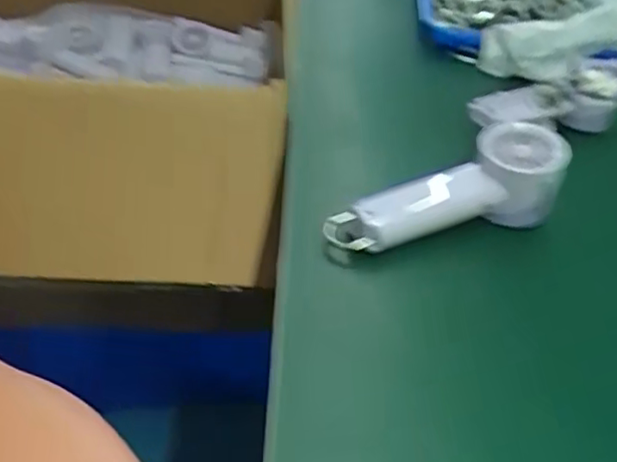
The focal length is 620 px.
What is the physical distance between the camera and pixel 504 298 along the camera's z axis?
0.47m

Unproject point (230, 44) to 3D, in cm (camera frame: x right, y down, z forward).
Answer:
(-12.0, -28.7, 95.8)

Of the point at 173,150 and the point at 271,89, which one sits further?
the point at 173,150

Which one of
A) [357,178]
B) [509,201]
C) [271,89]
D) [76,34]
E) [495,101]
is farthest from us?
[76,34]

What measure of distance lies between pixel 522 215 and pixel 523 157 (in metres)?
0.05

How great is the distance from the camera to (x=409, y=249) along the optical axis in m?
0.47

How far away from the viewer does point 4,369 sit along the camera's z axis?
34.4 centimetres

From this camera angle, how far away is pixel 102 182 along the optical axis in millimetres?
986

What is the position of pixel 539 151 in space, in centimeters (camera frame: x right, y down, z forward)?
(18.5, -6.3, 50.0)

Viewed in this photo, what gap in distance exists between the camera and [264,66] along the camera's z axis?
3.160 feet

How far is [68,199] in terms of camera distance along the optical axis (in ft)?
3.36

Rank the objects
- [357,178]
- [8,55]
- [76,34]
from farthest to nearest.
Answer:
[76,34] > [8,55] > [357,178]

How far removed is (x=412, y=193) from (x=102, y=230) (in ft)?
2.36

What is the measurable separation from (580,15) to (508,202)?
0.38m

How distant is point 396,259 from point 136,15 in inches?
27.38

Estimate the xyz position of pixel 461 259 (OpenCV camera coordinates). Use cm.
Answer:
(11.5, 2.1, 47.1)

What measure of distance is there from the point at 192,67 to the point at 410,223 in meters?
0.63

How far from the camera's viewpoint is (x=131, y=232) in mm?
1055

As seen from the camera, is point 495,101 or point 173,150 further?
point 173,150

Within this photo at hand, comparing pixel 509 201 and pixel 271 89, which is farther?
pixel 271 89

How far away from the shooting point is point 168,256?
1.07m

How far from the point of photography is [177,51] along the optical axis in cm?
94.0

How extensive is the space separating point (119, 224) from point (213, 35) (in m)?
0.35
